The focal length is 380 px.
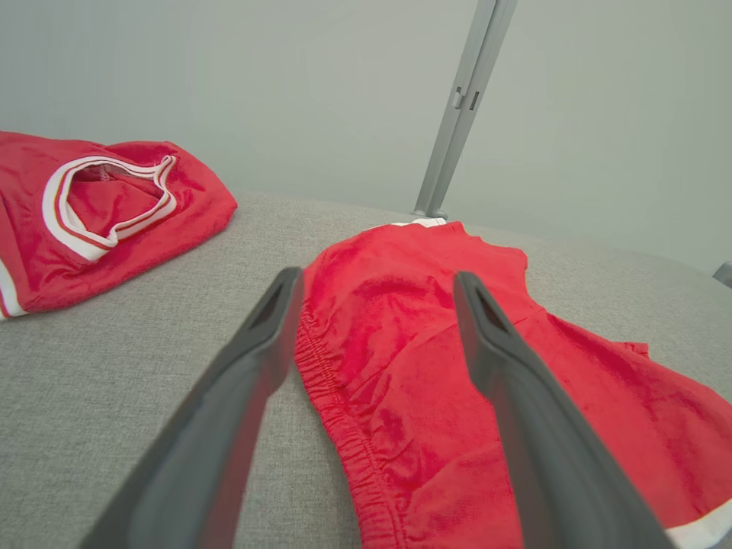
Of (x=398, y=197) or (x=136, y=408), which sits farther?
(x=398, y=197)

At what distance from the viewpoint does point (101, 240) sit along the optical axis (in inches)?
9.64

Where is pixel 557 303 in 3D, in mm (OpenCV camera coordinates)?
(188, 28, 367)

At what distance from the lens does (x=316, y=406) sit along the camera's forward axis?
0.211 m

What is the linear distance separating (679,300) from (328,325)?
0.467 meters

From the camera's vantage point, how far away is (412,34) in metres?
0.603

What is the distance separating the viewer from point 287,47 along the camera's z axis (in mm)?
590

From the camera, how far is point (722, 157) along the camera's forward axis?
0.820 metres

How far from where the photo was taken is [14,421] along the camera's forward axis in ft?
0.574

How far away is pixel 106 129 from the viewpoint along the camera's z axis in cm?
62.4

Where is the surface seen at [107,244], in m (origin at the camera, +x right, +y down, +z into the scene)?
(-0.175, -0.020, 0.246)

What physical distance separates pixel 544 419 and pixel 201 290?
255mm

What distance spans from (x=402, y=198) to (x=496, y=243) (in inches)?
13.60

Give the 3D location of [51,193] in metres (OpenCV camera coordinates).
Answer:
(-0.240, -0.062, 0.271)

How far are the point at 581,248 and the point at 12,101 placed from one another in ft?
3.064

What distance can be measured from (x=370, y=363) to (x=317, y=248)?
14.9 centimetres

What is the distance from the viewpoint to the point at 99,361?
0.209m

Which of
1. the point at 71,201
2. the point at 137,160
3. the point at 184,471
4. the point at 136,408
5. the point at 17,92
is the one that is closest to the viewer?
the point at 184,471

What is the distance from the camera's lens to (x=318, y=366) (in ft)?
0.726

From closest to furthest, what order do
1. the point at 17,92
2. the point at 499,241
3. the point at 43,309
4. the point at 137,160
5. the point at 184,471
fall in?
1. the point at 184,471
2. the point at 43,309
3. the point at 137,160
4. the point at 499,241
5. the point at 17,92

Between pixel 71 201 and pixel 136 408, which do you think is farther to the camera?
pixel 71 201

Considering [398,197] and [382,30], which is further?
[398,197]

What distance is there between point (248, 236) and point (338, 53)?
0.432m
